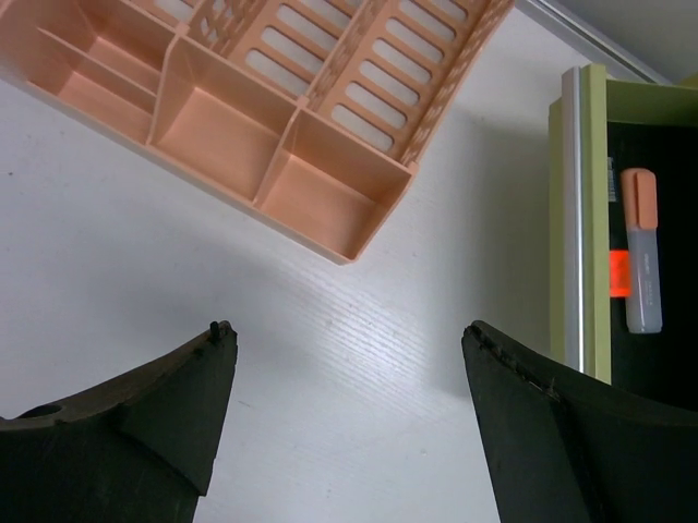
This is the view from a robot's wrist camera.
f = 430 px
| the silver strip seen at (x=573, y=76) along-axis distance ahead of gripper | 17.7 cm |
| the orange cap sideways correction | right 21.0 cm |
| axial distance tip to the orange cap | 16.6 cm |
